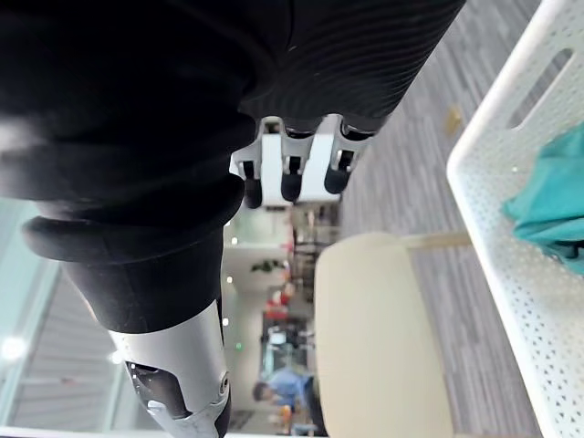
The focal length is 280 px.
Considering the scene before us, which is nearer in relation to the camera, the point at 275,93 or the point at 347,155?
the point at 275,93

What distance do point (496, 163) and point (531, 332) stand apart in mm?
234

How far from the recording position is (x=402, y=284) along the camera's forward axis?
1.774 feet

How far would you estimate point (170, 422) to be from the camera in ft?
0.242

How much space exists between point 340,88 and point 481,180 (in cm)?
44.2

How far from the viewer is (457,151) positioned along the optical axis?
40.2 centimetres

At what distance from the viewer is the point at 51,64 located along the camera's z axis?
0.034 meters

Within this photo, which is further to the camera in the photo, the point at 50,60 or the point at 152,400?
the point at 152,400

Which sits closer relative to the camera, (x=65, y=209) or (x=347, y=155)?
(x=65, y=209)

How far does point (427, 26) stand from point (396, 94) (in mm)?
26

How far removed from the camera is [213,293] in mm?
67

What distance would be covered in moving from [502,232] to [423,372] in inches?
9.89

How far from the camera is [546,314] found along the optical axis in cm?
31.2

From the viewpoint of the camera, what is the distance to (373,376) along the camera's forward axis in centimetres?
47.6

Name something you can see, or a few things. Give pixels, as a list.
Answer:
- basket wall (510, 237)

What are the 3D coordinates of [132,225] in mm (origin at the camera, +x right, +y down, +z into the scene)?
(-27, -1, 49)

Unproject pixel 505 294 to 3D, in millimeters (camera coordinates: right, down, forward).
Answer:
(266, 76, 332)

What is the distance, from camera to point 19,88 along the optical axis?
0.113 ft
